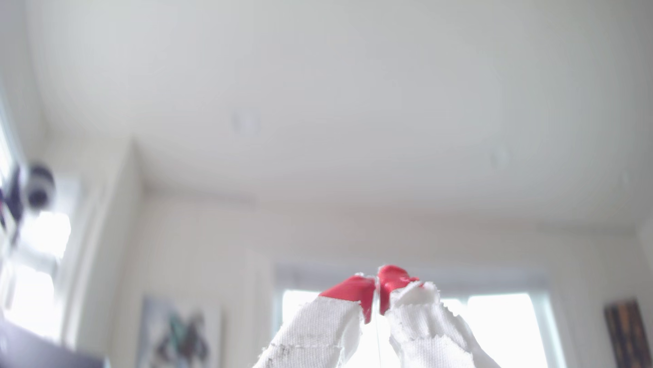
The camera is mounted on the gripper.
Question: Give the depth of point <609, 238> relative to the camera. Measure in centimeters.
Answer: 248.7 centimeters.

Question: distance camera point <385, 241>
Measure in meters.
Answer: 2.322 meters.

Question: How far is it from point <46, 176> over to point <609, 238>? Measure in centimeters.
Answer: 316.1 centimeters.

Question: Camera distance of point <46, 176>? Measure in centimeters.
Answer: 35.6 centimeters.

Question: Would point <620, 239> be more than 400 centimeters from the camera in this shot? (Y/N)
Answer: N.

